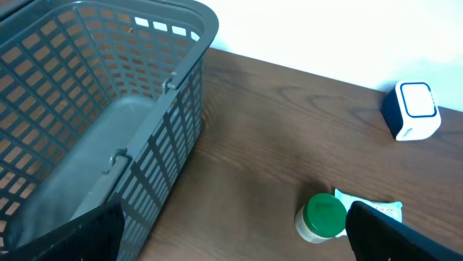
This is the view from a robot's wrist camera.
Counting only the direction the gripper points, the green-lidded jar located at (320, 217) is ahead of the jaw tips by 8.0in.
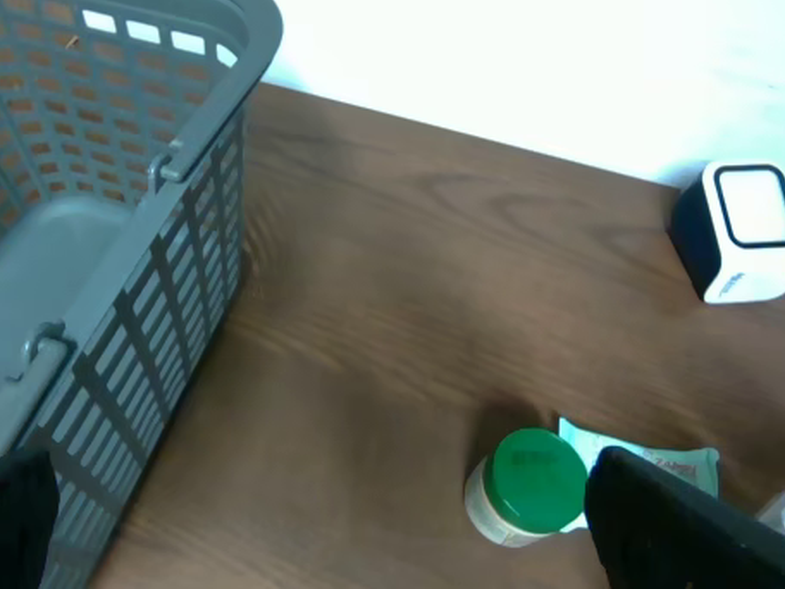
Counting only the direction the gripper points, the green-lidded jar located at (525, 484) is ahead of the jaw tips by 8.0in.
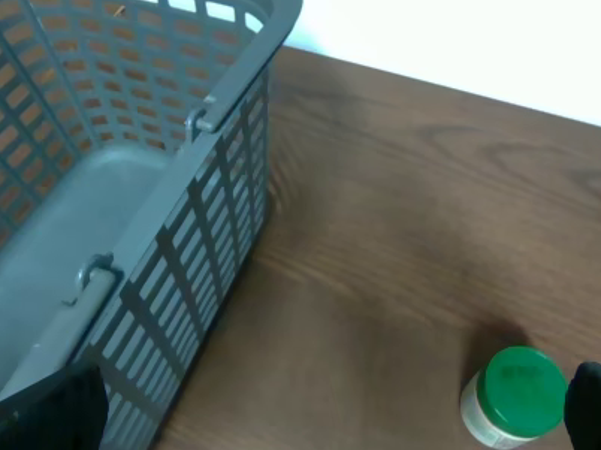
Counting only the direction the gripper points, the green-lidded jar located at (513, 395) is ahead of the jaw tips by 8.0in.
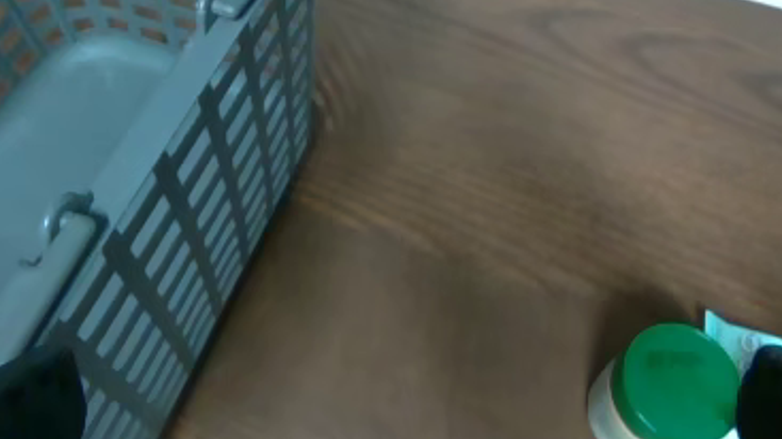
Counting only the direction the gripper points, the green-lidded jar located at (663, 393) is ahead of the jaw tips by 8.0in.
